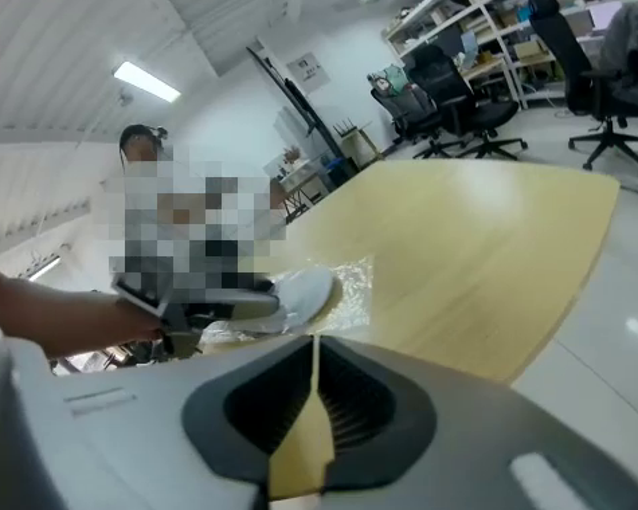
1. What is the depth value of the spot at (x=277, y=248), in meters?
The depth is 0.536 m.
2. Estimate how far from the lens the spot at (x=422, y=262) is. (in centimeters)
Approximately 21.8 cm.
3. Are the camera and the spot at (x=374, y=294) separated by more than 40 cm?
no
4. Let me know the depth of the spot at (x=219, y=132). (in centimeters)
269.9 cm or so.
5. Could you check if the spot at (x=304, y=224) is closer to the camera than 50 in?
yes
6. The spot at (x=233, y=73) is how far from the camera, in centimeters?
I'd say 237.1 cm.
